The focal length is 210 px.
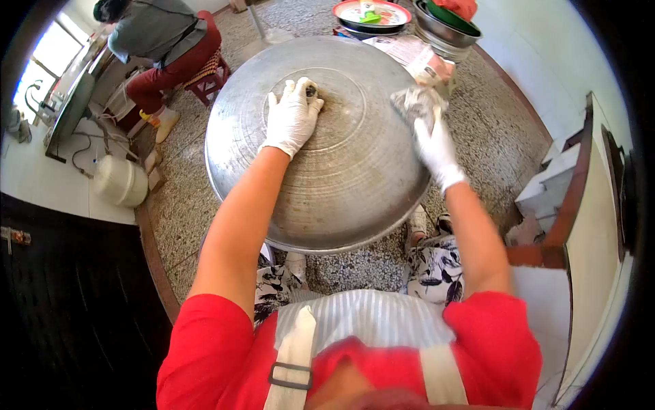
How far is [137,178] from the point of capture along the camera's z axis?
2.931 ft

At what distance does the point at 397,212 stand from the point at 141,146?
5.818 ft

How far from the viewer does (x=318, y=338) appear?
19.8 centimetres

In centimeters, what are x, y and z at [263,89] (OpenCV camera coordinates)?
(-11.7, -23.9, 38.5)

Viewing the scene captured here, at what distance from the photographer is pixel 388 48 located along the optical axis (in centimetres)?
62.3

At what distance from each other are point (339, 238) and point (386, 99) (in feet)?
0.912

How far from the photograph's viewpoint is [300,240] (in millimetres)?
370

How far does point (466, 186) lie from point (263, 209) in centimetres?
30.8

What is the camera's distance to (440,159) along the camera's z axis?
0.298 m

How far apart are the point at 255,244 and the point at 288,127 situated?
187 millimetres

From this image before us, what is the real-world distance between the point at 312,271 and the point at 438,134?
2.346ft

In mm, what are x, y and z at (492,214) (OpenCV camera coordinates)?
(914, 56, 823)

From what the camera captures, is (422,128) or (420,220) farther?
(420,220)

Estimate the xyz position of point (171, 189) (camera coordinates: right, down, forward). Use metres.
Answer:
(-0.860, -0.081, 1.011)

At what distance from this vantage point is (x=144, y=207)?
1006mm

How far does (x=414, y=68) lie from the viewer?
0.594 meters

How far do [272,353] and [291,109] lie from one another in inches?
13.54

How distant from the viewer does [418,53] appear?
60.3cm

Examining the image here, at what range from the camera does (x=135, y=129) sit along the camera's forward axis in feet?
3.785
